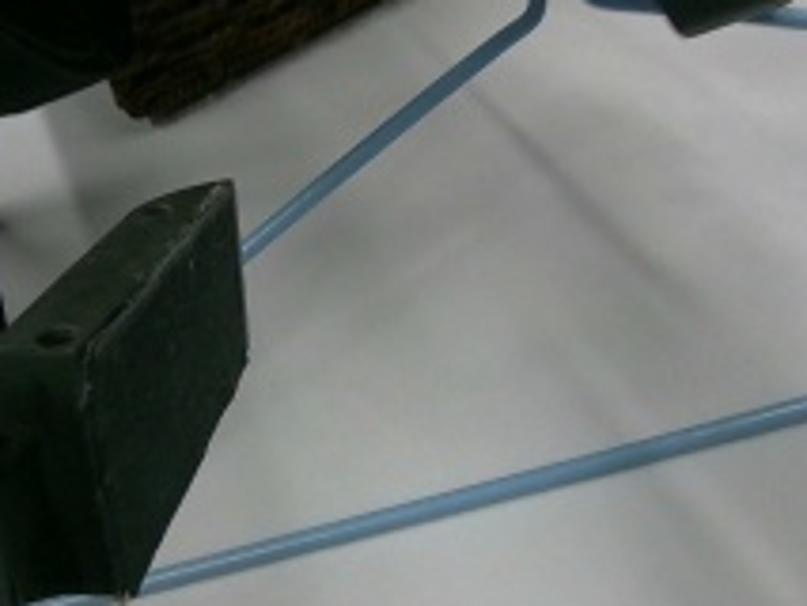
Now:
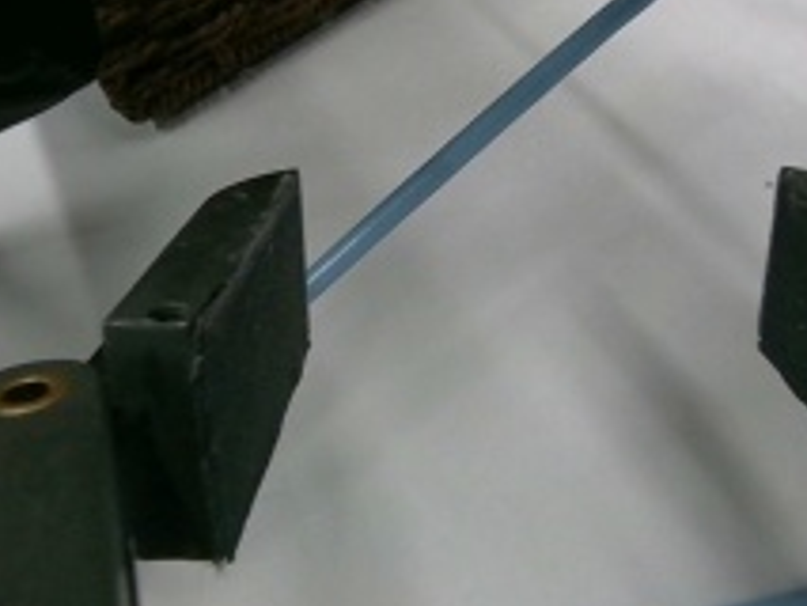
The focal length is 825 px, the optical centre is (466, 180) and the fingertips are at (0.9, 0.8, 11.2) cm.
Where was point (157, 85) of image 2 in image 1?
[156, 88]
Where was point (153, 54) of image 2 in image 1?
[155, 63]
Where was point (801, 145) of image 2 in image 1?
[660, 154]
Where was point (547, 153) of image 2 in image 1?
[463, 152]
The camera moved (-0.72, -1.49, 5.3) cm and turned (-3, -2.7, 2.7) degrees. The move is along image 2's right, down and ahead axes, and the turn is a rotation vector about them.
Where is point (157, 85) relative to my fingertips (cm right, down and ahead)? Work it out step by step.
Same point in image 1: (156, 88)
Lens distortion: small
Without the rotation = (156, 88) rotated by (3, 2.7, -2.7) degrees = (193, 60)
Shift in x = 193 − 157 = 36 px
Pixels from centre = 193 − 466 = -273 px
Depth = (focal length × move right − pixels from centre × move ahead) / shift = (825 × (-0.72) − (-273) × 5.3) / 36 = (-594 − (-1446.9)) / 36 = 852.9 / 36 = 23.7 cm
Right of the camera = (x − centre x) × depth / focal length = (157 − 466) × 23.7 / 825 = -8.9 cm
Down from the camera = (y − centre y) × depth / focal length = (85 − 180) × 23.7 / 825 = -2.7 cm
Offset = (right, down, depth) − fingertips = (-8.9, -2.7, 23.7) − (0.9, 0.8, 11.2) = (-9.8, -3.5, 12.5) cm
Between the fingers? no
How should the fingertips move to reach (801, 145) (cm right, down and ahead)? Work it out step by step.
Same point in image 1: (660, 154)
Lens distortion: small
Without the rotation = (660, 154) rotated by (3, 2.7, -2.7) degrees = (700, 100)
Shift in x = 700 − 801 = -101 px
Pixels from centre = 700 − 466 = 234 px
Depth = (focal length × move right − pixels from centre × move ahead) / shift = (825 × (-0.72) − 234 × 5.3) / (-101) = (-594 − 1240.2) / (-101) = -1834.2 / (-101) = 18.2 cm
Right of the camera = (x − centre x) × depth / focal length = (801 − 466) × 18.2 / 825 = 7.4 cm
Down from the camera = (y − centre y) × depth / focal length = (145 − 180) × 18.2 / 825 = -0.8 cm
Offset = (right, down, depth) − fingertips = (7.4, -0.8, 18.2) − (0.9, 0.8, 11.2) = (6.5, -1.6, 7.0) cm
Between the fingers? no
